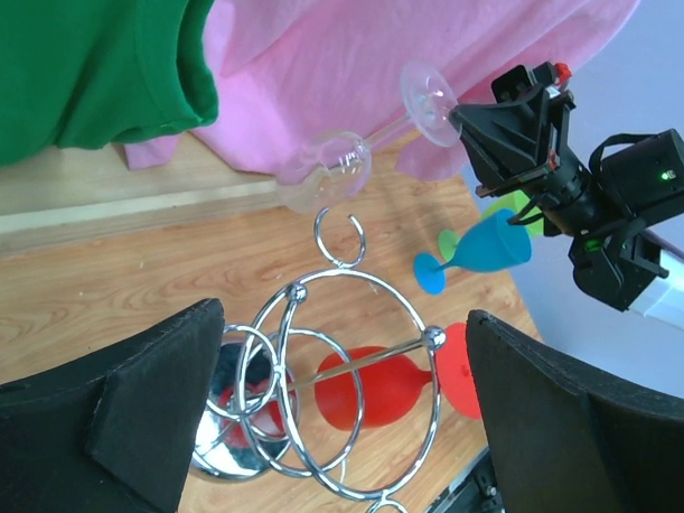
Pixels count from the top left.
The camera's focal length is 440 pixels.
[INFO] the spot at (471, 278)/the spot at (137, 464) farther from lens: the spot at (471, 278)
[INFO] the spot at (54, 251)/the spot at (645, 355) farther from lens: the spot at (645, 355)
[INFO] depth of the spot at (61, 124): 337mm
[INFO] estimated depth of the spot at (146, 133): 338mm
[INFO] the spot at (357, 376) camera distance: 364mm
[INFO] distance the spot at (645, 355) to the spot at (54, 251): 949mm
